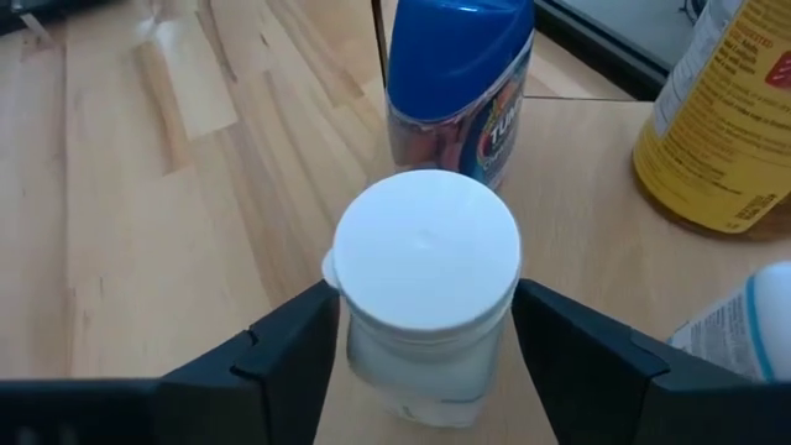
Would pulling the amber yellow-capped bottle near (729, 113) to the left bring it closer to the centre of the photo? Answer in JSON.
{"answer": "yes"}
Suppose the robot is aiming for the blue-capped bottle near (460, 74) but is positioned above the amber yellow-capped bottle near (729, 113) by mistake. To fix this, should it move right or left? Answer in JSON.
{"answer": "left"}
